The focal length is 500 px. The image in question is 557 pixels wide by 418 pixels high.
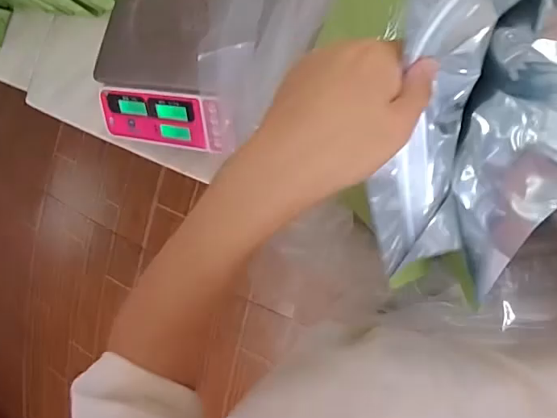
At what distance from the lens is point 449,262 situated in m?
0.272

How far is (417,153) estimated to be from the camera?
283 mm

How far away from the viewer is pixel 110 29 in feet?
2.269

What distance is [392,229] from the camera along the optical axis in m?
0.274

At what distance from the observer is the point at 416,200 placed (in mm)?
282

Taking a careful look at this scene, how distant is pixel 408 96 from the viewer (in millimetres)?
247

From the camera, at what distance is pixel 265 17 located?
39.4 cm

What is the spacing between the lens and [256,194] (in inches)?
9.49

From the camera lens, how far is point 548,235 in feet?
1.109
